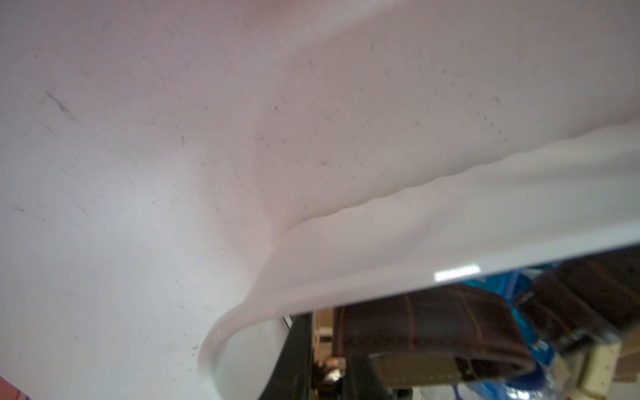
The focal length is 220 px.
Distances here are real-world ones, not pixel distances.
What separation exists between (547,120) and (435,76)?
1.96 inches

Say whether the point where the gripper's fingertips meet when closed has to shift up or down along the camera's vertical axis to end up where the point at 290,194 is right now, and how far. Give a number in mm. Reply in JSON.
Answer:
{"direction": "up", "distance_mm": 51}

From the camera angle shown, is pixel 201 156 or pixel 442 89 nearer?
pixel 442 89

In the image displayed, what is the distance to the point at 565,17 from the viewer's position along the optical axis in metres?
0.079

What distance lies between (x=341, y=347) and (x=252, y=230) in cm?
8.5

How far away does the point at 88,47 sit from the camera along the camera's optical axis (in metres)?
0.098

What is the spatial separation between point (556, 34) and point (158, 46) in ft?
0.510

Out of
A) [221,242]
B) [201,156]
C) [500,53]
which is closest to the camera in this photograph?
[500,53]

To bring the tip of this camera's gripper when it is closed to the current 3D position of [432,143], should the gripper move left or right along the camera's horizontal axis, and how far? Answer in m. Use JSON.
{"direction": "right", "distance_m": 0.050}

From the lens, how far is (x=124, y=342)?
197mm

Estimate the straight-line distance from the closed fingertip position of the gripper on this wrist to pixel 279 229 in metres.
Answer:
0.053

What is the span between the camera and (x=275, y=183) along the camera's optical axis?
11.7 cm

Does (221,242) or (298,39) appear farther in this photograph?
(221,242)

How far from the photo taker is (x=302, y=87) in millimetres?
96

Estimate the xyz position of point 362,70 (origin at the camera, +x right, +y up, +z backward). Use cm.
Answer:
(1.7, 4.8, -9.2)

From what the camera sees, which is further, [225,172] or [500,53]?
[225,172]

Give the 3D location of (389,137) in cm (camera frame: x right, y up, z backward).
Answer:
(3.1, 2.5, -10.1)

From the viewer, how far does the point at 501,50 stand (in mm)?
84

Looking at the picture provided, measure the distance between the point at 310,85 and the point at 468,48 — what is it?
6.2 cm

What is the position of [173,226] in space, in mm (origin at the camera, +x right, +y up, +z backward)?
(-90, -17, -136)

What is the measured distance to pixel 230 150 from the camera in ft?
0.366

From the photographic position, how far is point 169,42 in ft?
0.309

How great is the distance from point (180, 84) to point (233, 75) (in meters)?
0.026

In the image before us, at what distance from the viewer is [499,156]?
0.099 metres

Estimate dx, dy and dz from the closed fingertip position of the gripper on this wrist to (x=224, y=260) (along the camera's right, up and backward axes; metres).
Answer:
(-0.062, 0.012, -0.049)

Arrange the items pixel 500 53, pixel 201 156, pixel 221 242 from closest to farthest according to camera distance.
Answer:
pixel 500 53
pixel 201 156
pixel 221 242

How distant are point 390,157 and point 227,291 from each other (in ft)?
0.450
